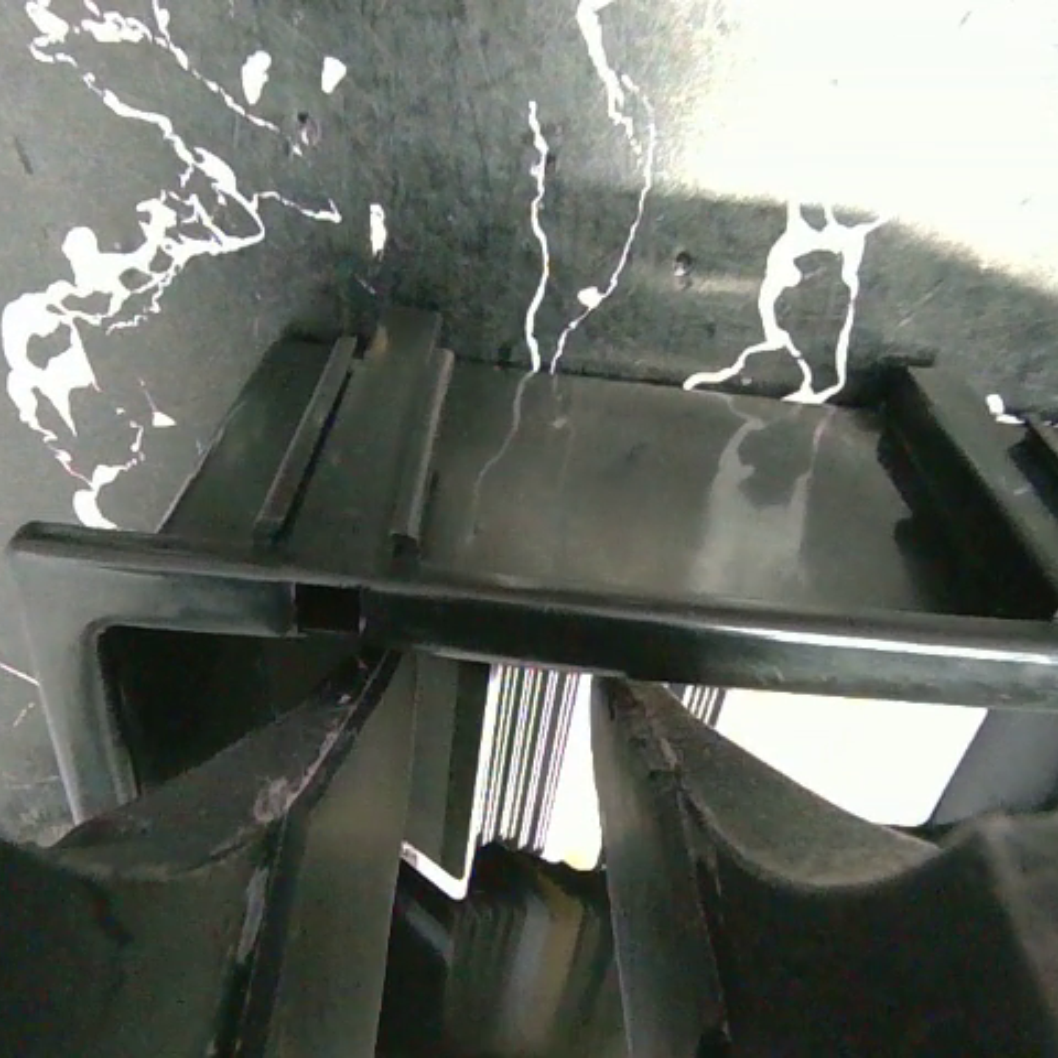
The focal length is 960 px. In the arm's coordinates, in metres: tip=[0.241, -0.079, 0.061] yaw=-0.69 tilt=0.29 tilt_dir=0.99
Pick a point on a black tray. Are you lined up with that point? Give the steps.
Black tray: pixel (653, 642)
Going straight down, the gripper lands at: (506, 500)
Gap right in the picture: about 0.018 m
Gap up in the picture: about 0.029 m (measured in the arm's xy plane; from this camera angle, the point appears below the landing spot)
Picture right, in the arm's axes = (cos(yaw), sin(yaw)) = (cos(-0.69), sin(-0.69)) = (0.771, -0.637)
Picture up, in the arm's axes = (-sin(yaw), cos(yaw)) = (0.637, 0.771)
Move = gap right * picture right + gap up * picture up = 0.018 * (0.771, -0.637) + 0.029 * (0.637, 0.771) = (0.032, 0.011) m
Target = tip + move = (0.241, -0.079) + (0.032, 0.011) = (0.273, -0.068) m
Distance to move = sqrt(0.032^2 + 0.011^2) = 0.034 m
Lined up (within 0.02 m)? 0.034 >= 0.02, so no
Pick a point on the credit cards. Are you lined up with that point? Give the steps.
Credit cards: pixel (541, 761)
Going straight down, the gripper lands at: (506, 500)
Gap right in the picture: about 0.008 m
Gap up in the picture: about -0.036 m
Picture right, in the arm's axes = (cos(yaw), sin(yaw)) = (cos(-0.69), sin(-0.69)) = (0.771, -0.637)
Picture up, in the arm's axes = (-sin(yaw), cos(yaw)) = (0.637, 0.771)
Move = gap right * picture right + gap up * picture up = 0.008 * (0.771, -0.637) + (-0.036) * (0.637, 0.771) = (-0.017, -0.033) m
Target = tip + move = (0.241, -0.079) + (-0.017, -0.033) = (0.224, -0.112) m
Distance to move = sqrt((-0.017)^2 + (-0.033)^2) = 0.037 m
Lined up (within 0.02 m)? 0.037 >= 0.02, so no
